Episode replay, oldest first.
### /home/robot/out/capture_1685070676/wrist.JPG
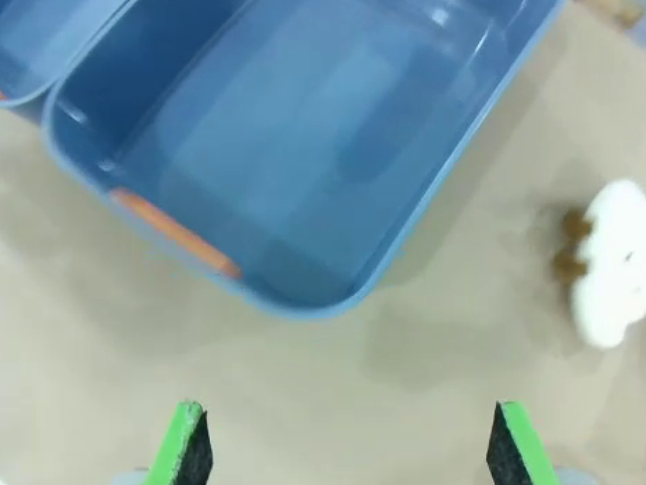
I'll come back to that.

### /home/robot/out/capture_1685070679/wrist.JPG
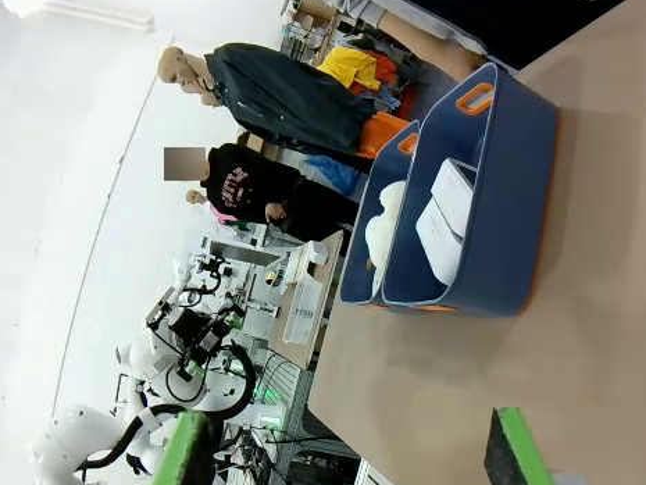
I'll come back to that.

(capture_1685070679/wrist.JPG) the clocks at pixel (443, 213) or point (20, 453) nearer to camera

the clocks at pixel (443, 213)

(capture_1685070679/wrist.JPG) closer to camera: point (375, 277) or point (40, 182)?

point (375, 277)

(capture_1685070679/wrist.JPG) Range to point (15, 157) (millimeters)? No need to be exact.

about 3709 mm

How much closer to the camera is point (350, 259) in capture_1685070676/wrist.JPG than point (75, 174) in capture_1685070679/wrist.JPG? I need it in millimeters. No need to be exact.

3556 mm

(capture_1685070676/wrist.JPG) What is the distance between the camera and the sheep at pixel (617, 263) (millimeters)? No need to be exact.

about 274 mm

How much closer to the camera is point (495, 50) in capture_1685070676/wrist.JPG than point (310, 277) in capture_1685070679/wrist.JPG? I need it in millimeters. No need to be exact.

2031 mm

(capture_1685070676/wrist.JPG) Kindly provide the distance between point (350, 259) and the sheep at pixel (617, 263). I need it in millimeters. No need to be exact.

about 169 mm

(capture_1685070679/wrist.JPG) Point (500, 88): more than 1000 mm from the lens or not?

nope

